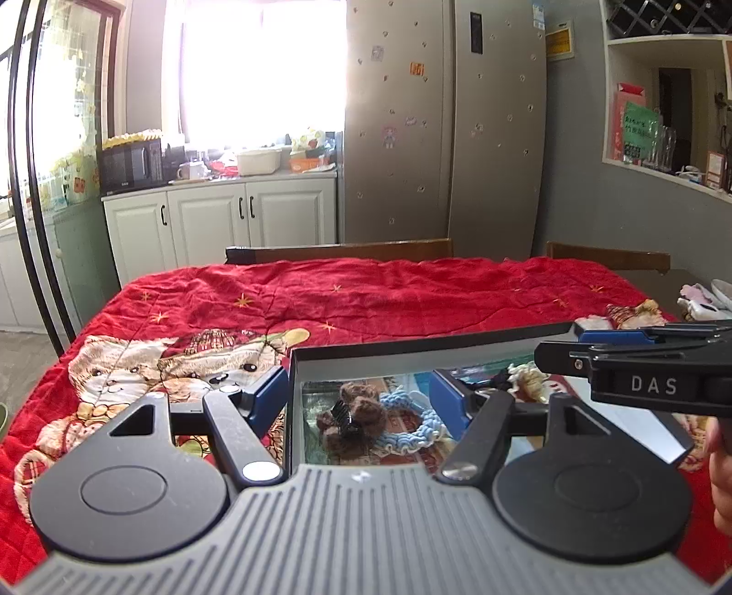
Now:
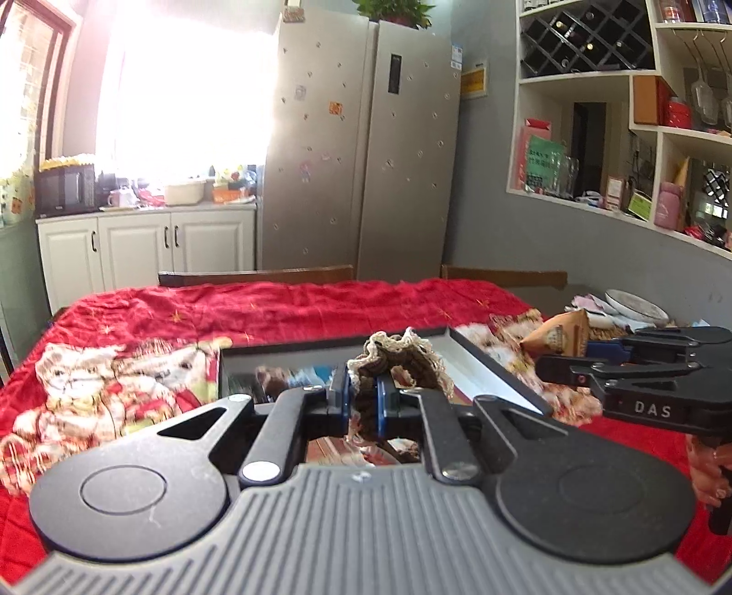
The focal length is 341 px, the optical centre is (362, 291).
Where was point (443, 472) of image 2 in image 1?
on the gripper
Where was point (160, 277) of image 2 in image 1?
[228, 252]
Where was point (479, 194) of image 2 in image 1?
[574, 163]
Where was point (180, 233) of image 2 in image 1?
[256, 204]
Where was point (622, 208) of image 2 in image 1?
[723, 186]
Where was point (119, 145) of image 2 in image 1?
[186, 119]
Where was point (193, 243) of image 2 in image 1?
[270, 214]
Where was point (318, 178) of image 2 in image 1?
[403, 143]
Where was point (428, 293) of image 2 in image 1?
[538, 275]
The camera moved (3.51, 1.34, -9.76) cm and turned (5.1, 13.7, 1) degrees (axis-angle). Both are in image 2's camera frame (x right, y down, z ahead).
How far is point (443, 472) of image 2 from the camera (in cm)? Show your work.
Same point in image 1: it moves with the camera, so can't triangulate
Estimated depth ≈ 5.8 cm
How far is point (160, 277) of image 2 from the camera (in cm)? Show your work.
Same point in image 1: (228, 252)
Lens distortion: too large to triangulate
Estimated depth ≈ 65.8 cm
